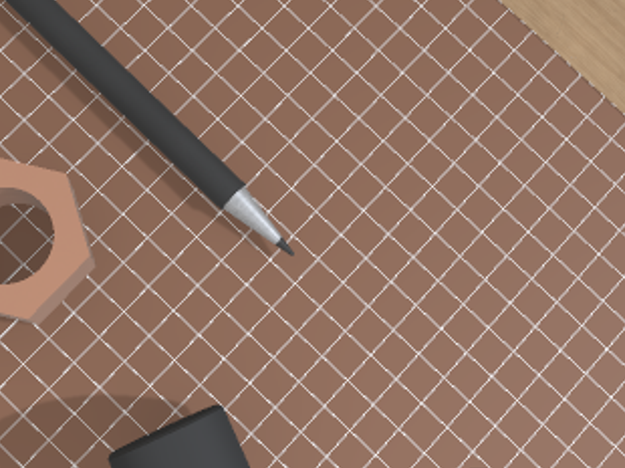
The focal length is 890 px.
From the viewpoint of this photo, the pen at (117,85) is 10 in away.
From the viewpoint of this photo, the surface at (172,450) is 8 in away.
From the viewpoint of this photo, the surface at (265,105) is 10 in away.
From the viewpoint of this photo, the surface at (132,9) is 10 in away.
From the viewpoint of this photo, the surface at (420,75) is 11 in away.
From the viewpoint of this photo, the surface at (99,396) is 9 in away.
